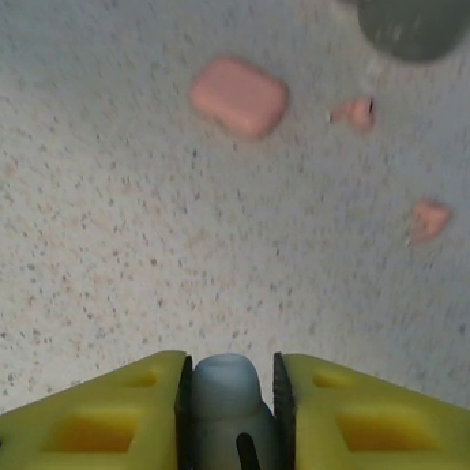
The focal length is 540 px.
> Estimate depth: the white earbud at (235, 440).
8.0 centimetres.
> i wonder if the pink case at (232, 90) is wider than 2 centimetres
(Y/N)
Y.
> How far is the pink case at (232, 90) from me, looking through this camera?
33.9 centimetres.
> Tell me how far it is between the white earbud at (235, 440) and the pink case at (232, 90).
27.6 centimetres.
